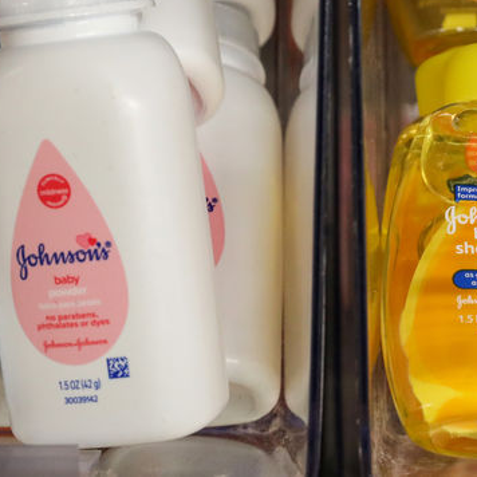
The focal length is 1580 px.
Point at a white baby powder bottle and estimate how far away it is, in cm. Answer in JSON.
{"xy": [94, 208], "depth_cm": 35.7}
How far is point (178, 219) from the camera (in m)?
0.361
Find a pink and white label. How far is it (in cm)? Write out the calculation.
Location: (66, 267)
Opposite edges: (44, 141), (82, 363)
Span in pixels = sqrt((82 - 44)^2 + (363 - 141)^2) = 225 px
Real span: about 5.1 cm
Depth = focal length * real span / span in pixels = 1580 * 5.1 / 225 = 35.8 cm
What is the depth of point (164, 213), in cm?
35.9
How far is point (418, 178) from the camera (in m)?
0.408
